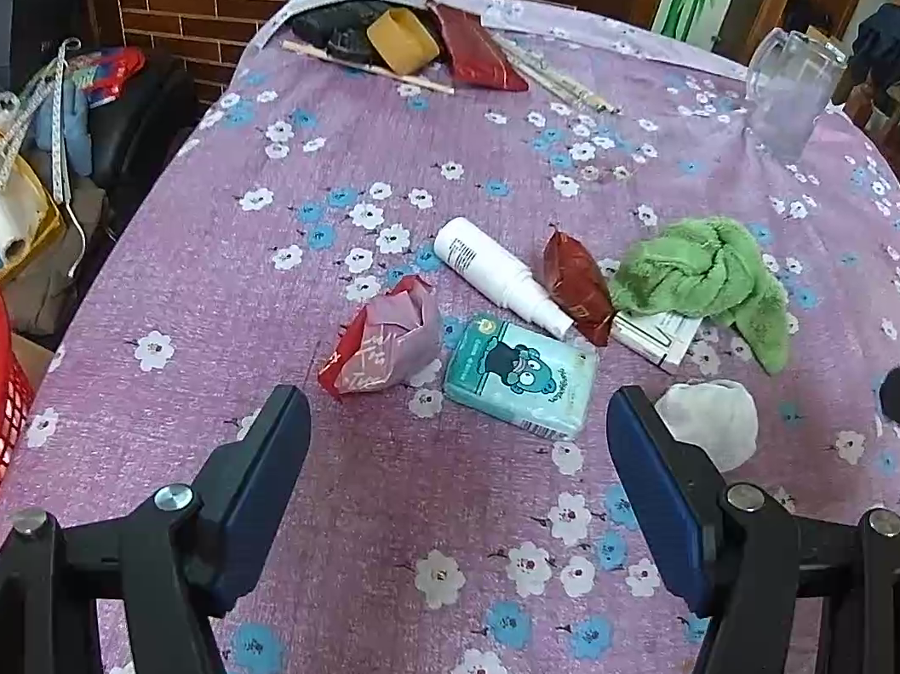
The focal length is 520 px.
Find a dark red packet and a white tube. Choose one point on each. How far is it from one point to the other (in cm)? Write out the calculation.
Dark red packet: at (576, 283), depth: about 28.9 cm
White tube: at (481, 260), depth: about 31.2 cm
Offset in the image plane: about 5.4 cm
Depth offset = 31.2 - 28.9 = 2.3 cm
Total distance = sqrt(offset in the image plane^2 + depth offset^2) = sqrt(5.4^2 + 2.3^2) = 5.9 cm
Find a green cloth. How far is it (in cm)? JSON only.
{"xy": [703, 268], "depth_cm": 29.4}
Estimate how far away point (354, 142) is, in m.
0.412
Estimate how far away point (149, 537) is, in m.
0.062
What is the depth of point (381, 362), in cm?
24.4
